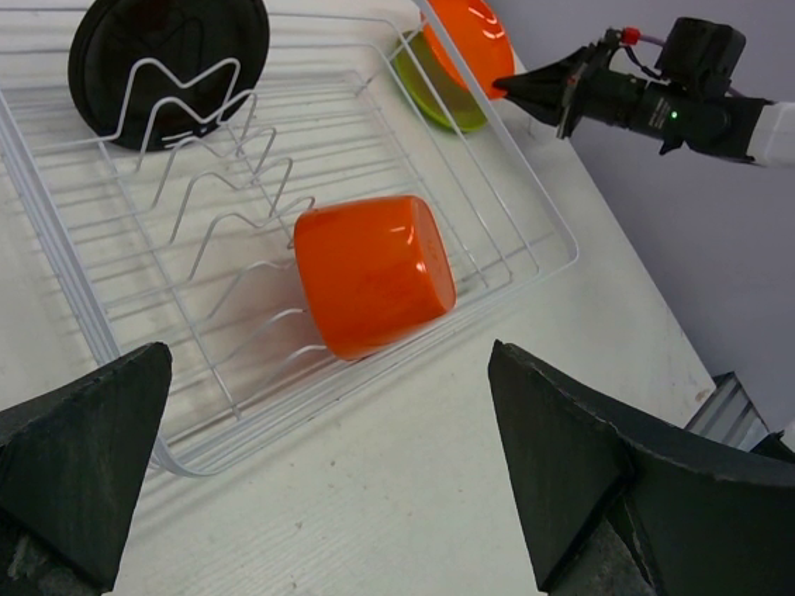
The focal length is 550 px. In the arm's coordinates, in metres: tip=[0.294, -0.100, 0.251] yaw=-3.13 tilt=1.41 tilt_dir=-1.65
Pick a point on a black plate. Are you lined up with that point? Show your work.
Black plate: at (190, 13)
Going straight down, the gripper lands at: (132, 508)
Gap right in the picture ≈ -0.047 m, after correcting for the viewing angle (in raw pixels, the point is right of the landing spot)
Gap up in the picture ≈ 0.286 m
Picture right, in the arm's axes = (cos(yaw), sin(yaw)) = (cos(-3.13), sin(-3.13)) = (-1.000, -0.012)
Picture up, in the arm's axes = (-sin(yaw), cos(yaw)) = (0.012, -1.000)
Move = gap right · picture right + gap up · picture up = -0.047 · (-1.000, -0.012) + 0.286 · (0.012, -1.000) = (0.050, -0.285) m
Goal = tip + move = (0.294, -0.100) + (0.050, -0.285) = (0.344, -0.385) m
Length of the move = √(0.050² + (-0.285)²) = 0.289 m
Lined up (within 0.02 m)? 0.289 ≥ 0.02, so no
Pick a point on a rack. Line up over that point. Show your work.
Rack: at (168, 242)
Going straight down, the gripper lands at: (132, 508)
Gap right in the picture ≈ -0.012 m, after correcting for the viewing angle (in raw pixels, the point is right of the landing spot)
Gap up in the picture ≈ 0.184 m
Picture right, in the arm's axes = (cos(yaw), sin(yaw)) = (cos(-3.13), sin(-3.13)) = (-1.000, -0.012)
Picture up, in the arm's axes = (-sin(yaw), cos(yaw)) = (0.012, -1.000)
Move = gap right · picture right + gap up · picture up = -0.012 · (-1.000, -0.012) + 0.184 · (0.012, -1.000) = (0.014, -0.184) m
Goal = tip + move = (0.294, -0.100) + (0.014, -0.184) = (0.308, -0.284) m
Length of the move = √(0.014² + (-0.184)²) = 0.185 m
Lined up to begin with (within 0.02 m)? 0.185 ≥ 0.02, so no
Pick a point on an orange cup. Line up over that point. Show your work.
Orange cup: at (377, 280)
Going straight down, the gripper lands at: (132, 508)
Gap right in the picture ≈ 0.097 m
Gap up in the picture ≈ 0.125 m
Picture right, in the arm's axes = (cos(yaw), sin(yaw)) = (cos(-3.13), sin(-3.13)) = (-1.000, -0.012)
Picture up, in the arm's axes = (-sin(yaw), cos(yaw)) = (0.012, -1.000)
Move = gap right · picture right + gap up · picture up = 0.097 · (-1.000, -0.012) + 0.125 · (0.012, -1.000) = (-0.096, -0.126) m
Goal = tip + move = (0.294, -0.100) + (-0.096, -0.126) = (0.198, -0.226) m
Length of the move = √((-0.096)² + (-0.126)²) = 0.158 m
Lined up to begin with (within 0.02 m)? 0.158 ≥ 0.02, so no
